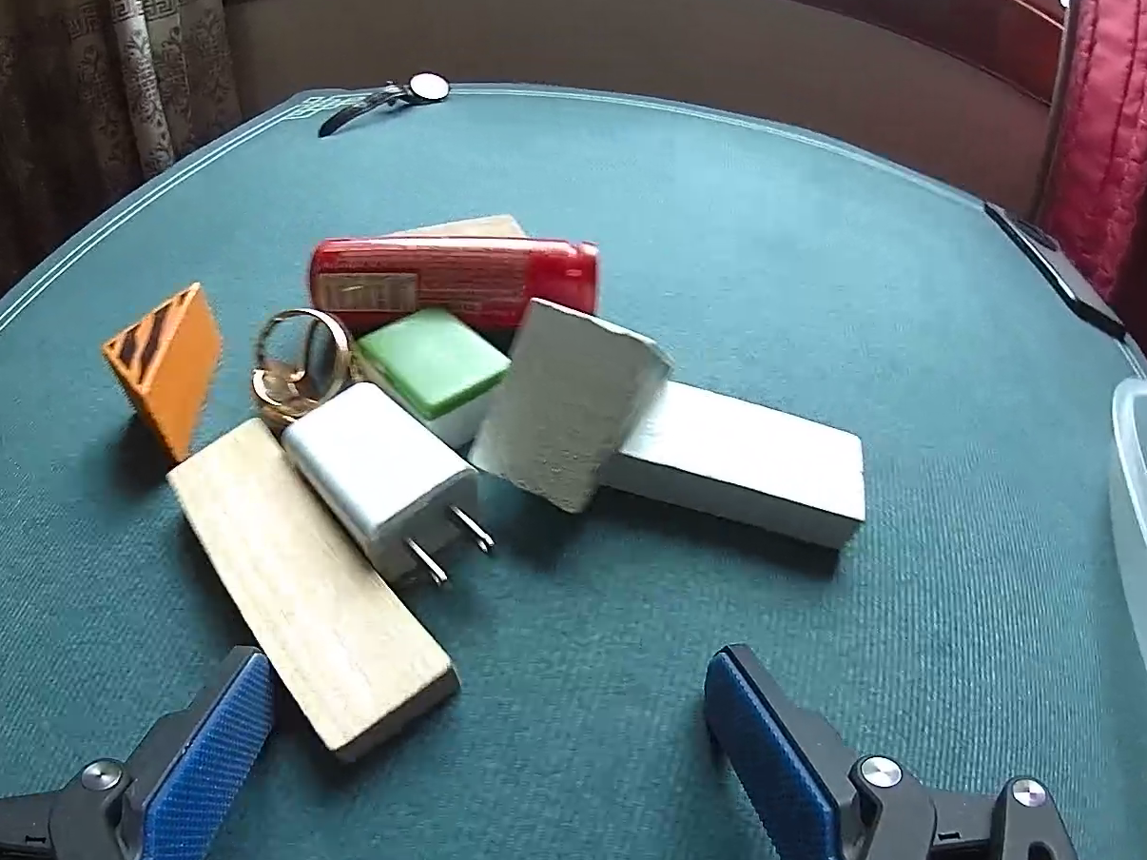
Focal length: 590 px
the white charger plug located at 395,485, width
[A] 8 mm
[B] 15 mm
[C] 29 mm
C
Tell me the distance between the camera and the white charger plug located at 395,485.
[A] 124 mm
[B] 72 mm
A
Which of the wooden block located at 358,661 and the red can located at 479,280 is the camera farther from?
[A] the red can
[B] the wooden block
A
